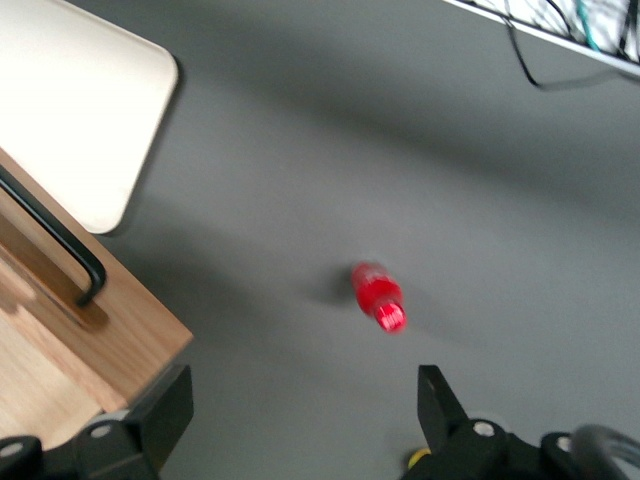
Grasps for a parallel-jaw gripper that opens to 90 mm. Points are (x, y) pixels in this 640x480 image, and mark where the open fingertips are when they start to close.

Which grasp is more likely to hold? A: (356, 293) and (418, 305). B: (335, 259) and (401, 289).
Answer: A

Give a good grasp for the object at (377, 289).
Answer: [[357, 328], [406, 281]]

